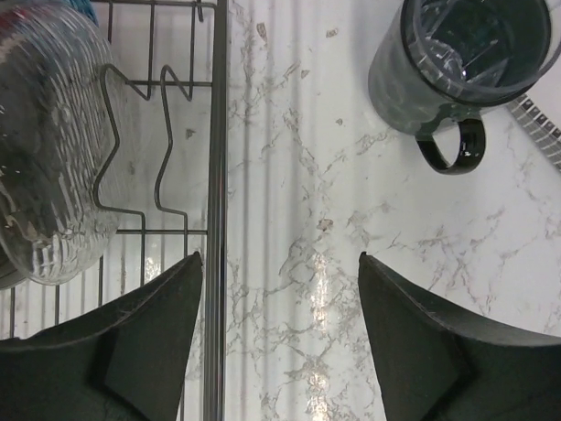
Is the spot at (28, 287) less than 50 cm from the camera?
yes

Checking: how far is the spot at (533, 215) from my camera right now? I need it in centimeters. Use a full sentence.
The range from the camera to the spot at (533, 215) is 28.6 cm.

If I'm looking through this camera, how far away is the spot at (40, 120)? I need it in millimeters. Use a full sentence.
The camera sees the spot at (40, 120) at a depth of 153 mm.

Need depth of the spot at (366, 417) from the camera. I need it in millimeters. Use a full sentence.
Along the camera's viewing axis, the spot at (366, 417) is 275 mm out.

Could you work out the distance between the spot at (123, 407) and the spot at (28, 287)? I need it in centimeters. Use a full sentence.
A straight line from the spot at (123, 407) to the spot at (28, 287) would be 25.2 cm long.

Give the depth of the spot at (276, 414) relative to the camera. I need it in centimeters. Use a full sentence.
From where the picture was taken, the spot at (276, 414) is about 27.3 cm away.

